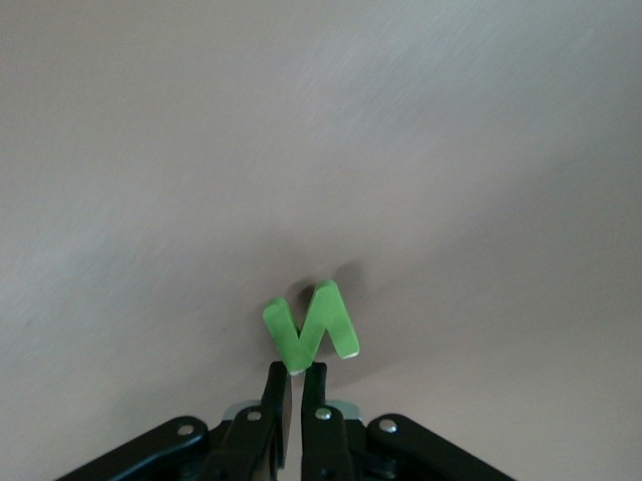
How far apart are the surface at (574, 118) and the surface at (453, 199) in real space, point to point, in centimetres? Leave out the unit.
5.9
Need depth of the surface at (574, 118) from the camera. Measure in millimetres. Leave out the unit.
159
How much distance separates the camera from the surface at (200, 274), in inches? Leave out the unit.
6.4
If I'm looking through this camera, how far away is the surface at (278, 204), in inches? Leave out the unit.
6.3
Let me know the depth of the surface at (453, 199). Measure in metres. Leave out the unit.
0.163
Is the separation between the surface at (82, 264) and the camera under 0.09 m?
no
